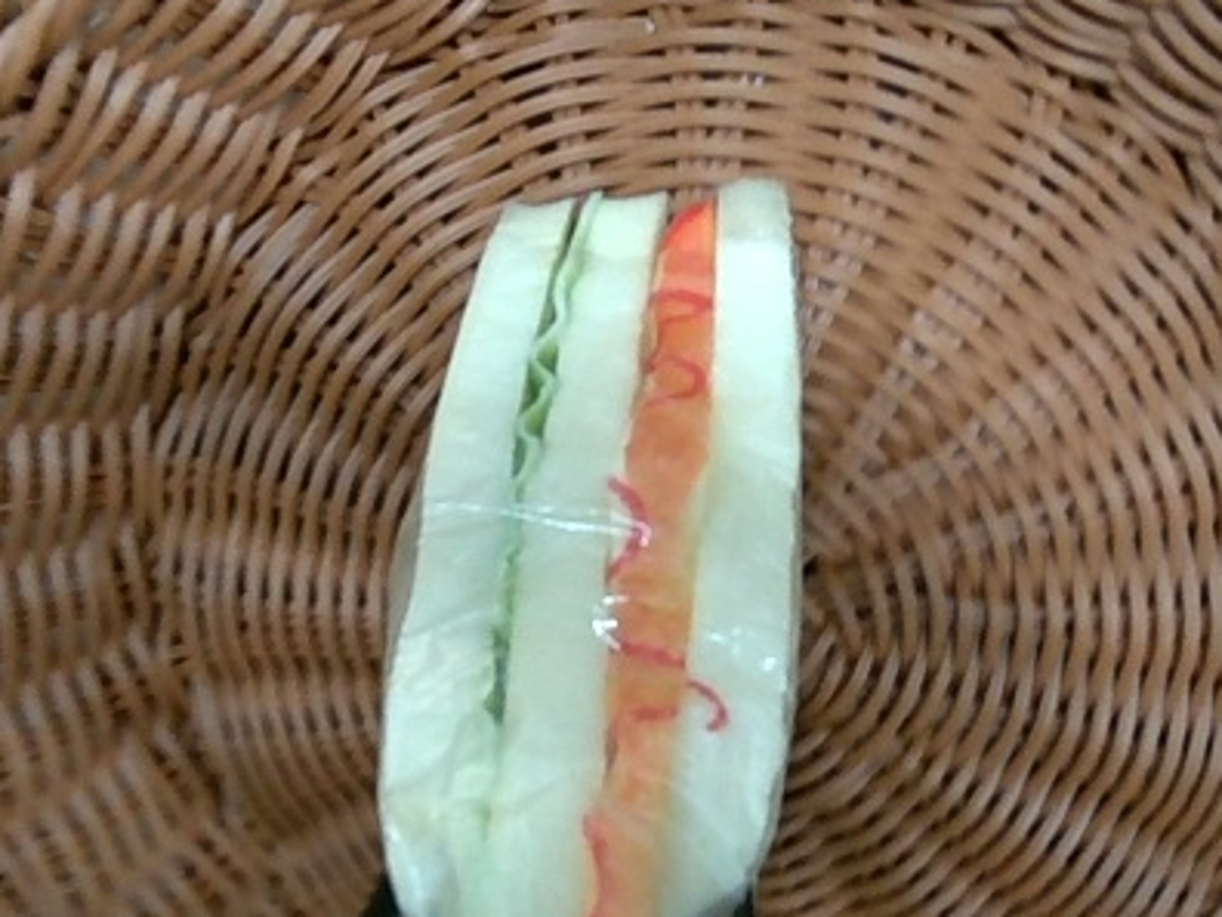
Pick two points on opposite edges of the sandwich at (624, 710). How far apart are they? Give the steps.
Actual size ≈ 4.8 cm
Edges: (385, 698), (792, 720)
Size in pixels = √((792 − 385)² + (720 − 698)²) = 408 px
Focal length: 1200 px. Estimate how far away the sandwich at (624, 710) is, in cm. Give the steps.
Depth = focal length × actual size ÷ size in pixels = 1200 × 4.8 ÷ 408 = 14.1 cm
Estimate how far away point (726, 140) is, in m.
0.207
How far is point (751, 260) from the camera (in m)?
0.168
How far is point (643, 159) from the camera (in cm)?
20.9
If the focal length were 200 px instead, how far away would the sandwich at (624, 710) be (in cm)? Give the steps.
Depth = focal length × actual size ÷ size in pixels = 200 × 4.8 ÷ 408 = 2.4 cm
